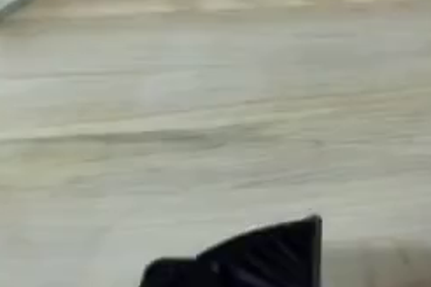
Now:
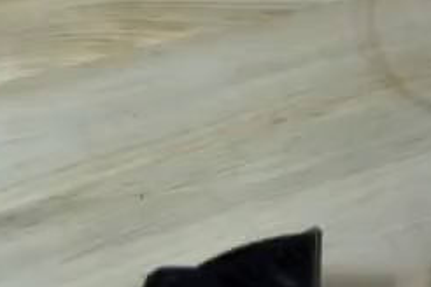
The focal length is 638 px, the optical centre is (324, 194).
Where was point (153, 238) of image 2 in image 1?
[320, 185]
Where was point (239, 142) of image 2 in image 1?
[419, 113]
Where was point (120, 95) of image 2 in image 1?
[318, 44]
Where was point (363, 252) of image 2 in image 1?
out of view
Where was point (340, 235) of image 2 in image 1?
out of view
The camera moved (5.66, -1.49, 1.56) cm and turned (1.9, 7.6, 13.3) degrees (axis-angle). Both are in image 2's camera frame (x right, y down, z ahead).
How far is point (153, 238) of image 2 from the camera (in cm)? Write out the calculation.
Same point in image 1: (320, 185)
Lens distortion: small
With the camera's turn undone = (320, 185) rotated by (-1.9, -7.6, -13.3) degrees = (236, 217)
Shift in x = 236 − 153 = 83 px
Pixels from centre = 236 − 324 = -88 px
Depth = (focal length × move right − pixels from centre × move ahead) / shift = (638 × 5.66 − (-88) × 1.56) / 83 = (3611.08 − (-137.28)) / 83 = 3748.36 / 83 = 45.2 cm
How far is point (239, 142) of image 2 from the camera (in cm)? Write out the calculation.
Same point in image 1: (419, 113)
Lens distortion: small
With the camera's turn undone = (419, 113) rotated by (-1.9, -7.6, -13.3) degrees = (316, 125)
Shift in x = 316 − 239 = 77 px
Pixels from centre = 316 − 324 = -8 px
Depth = (focal length × move right − pixels from centre × move ahead) / shift = (638 × 5.66 − (-8) × 1.56) / 77 = (3611.08 − (-12.48)) / 77 = 3623.56 / 77 = 47.1 cm
